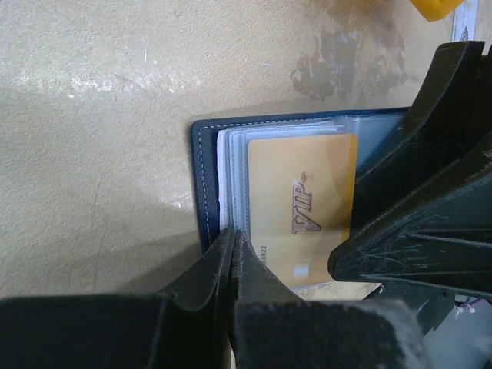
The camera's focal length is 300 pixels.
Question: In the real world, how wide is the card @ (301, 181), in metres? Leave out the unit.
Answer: 0.05

